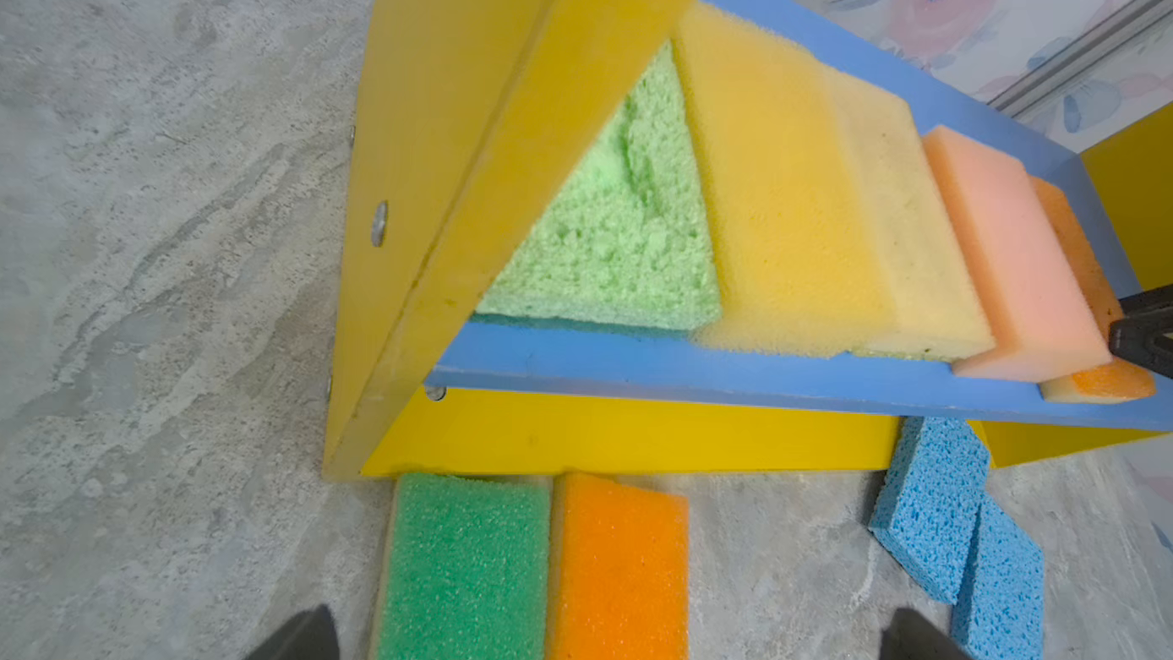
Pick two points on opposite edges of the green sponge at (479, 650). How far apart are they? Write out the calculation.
Physical size: about 6.8 cm
Edge pixels: (372, 639), (542, 657)
Apparent size = sqrt((542 - 372)^2 + (657 - 639)^2) = 171 px
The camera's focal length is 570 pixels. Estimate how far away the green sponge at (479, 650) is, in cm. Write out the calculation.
Depth = focal length * physical size / apparent size = 570 * 6.8 / 171 = 22.7 cm
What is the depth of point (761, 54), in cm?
20.3
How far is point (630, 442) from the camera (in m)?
0.304
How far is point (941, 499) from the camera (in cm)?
39.8
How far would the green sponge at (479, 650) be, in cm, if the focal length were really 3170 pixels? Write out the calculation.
Depth = focal length * physical size / apparent size = 3170 * 6.8 / 171 = 126.1 cm
